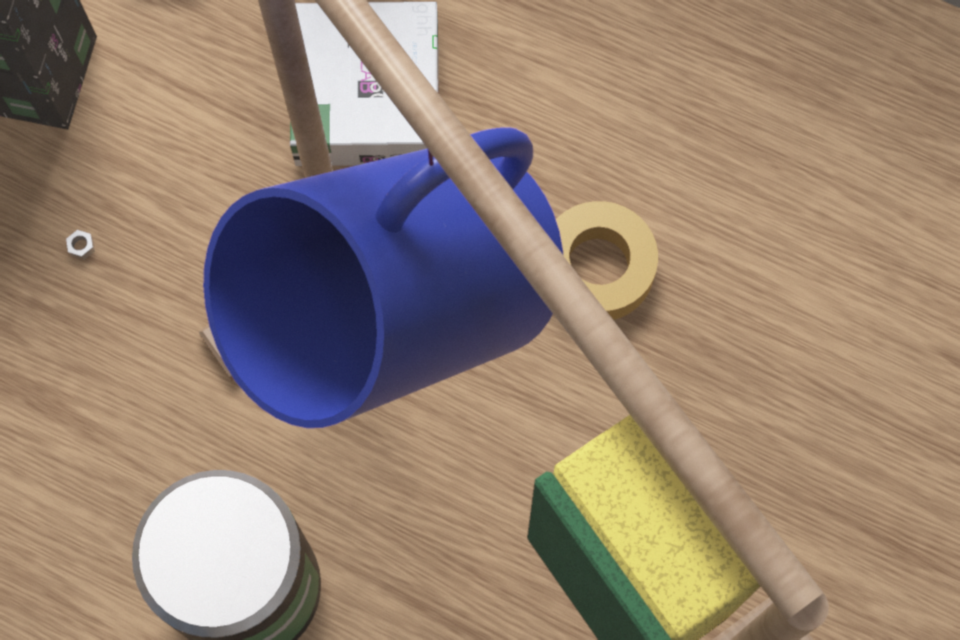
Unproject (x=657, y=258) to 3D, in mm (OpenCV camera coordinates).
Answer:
(92, -32, 884)

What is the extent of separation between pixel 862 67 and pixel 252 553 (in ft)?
1.429

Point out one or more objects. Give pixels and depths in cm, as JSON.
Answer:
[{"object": "mug", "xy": [413, 265], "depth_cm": 56.1}, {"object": "can", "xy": [226, 560], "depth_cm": 74.6}]

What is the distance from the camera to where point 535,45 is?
3.087ft

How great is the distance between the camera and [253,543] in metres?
0.748

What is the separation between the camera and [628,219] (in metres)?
0.890

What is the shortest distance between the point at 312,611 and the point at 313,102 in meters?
0.273

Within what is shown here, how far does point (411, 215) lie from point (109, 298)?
1.215 feet

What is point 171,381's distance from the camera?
884 mm

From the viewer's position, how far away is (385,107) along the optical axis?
0.898 meters

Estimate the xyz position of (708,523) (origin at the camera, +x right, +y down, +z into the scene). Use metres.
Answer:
(0.065, 0.058, 0.483)

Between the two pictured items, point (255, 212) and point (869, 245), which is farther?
point (869, 245)

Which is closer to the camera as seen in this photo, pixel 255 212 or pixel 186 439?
pixel 255 212

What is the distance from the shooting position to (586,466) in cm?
48.9

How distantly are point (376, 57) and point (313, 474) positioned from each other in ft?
1.302

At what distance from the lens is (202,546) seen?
0.748 meters

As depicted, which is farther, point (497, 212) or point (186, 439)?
point (186, 439)

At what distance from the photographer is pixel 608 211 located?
2.924ft
